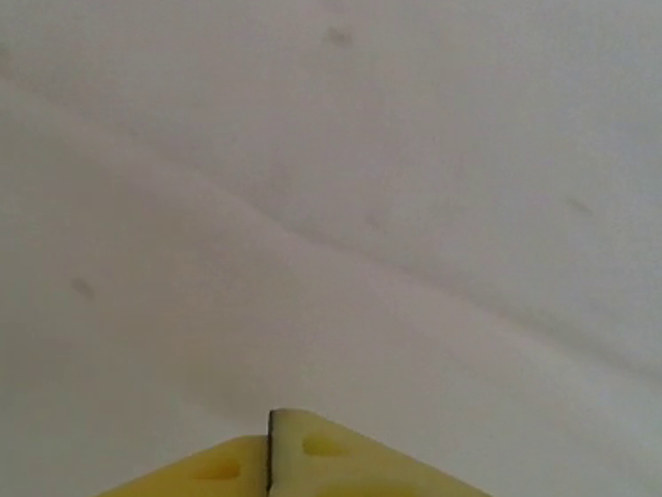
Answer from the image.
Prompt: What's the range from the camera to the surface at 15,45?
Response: Roughly 10.6 cm.

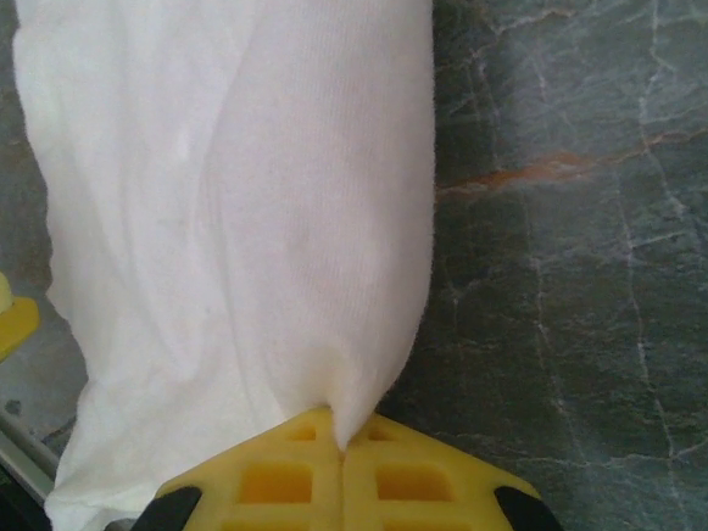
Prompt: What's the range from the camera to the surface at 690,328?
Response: Roughly 9.2 cm.

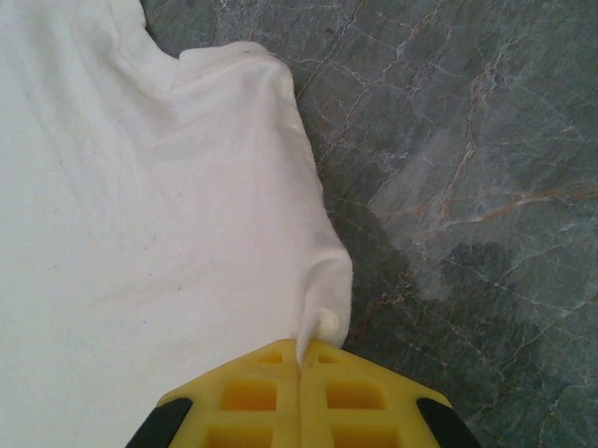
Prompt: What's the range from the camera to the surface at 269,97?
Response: Roughly 18.3 cm.

